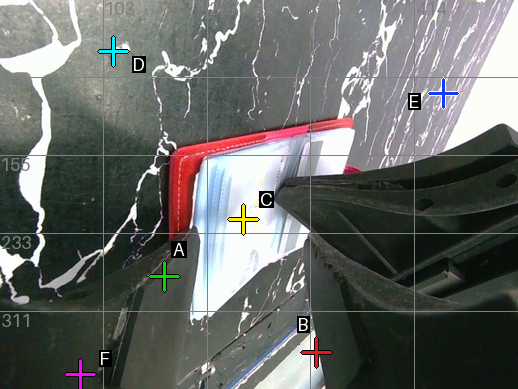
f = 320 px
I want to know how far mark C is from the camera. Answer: About 17.6 cm
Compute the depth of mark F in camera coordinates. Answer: About 5.7 cm
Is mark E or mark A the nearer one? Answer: Mark A
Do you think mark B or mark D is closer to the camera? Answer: Mark D
